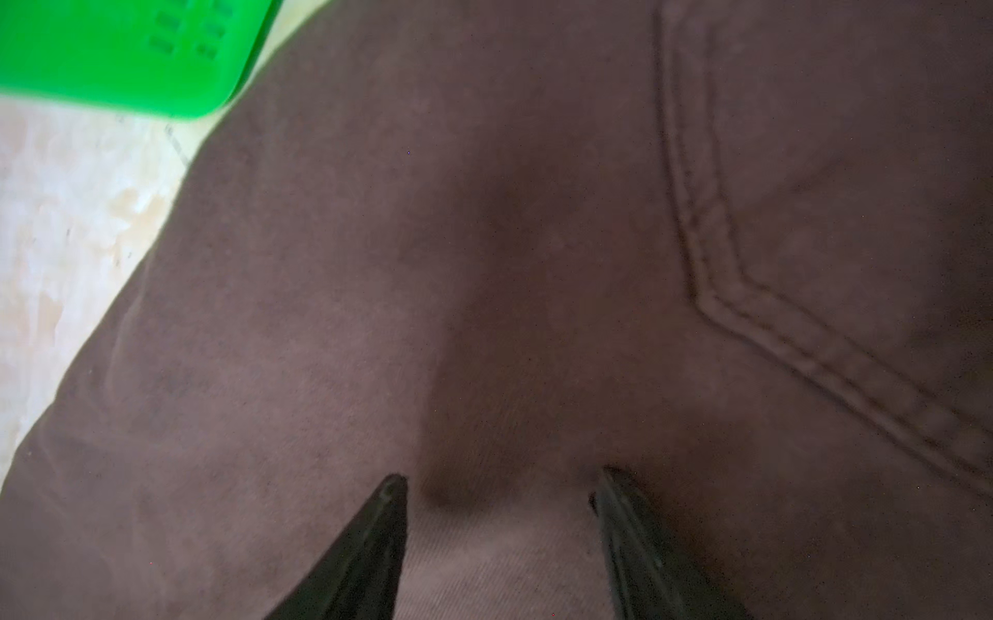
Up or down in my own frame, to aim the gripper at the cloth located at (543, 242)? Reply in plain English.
In the gripper's own frame, pointing straight at the cloth located at (543, 242) requires the gripper to move up.
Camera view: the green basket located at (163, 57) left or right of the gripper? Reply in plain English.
From the hand's current position, the green basket located at (163, 57) is to the left.
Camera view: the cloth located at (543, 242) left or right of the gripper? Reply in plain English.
From the hand's current position, the cloth located at (543, 242) is to the right.
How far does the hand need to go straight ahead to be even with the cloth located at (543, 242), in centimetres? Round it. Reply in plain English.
The gripper's remaining advance to be level with the cloth located at (543, 242) is 3 centimetres.
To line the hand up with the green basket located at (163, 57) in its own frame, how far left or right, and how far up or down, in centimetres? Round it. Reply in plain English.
The sideways and vertical offset from the gripper's axis to the green basket located at (163, 57) is 11 centimetres left and 11 centimetres up.
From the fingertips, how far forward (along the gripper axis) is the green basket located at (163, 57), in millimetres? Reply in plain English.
In the gripper's forward direction, the gap from the tips to the green basket located at (163, 57) measures 72 millimetres.
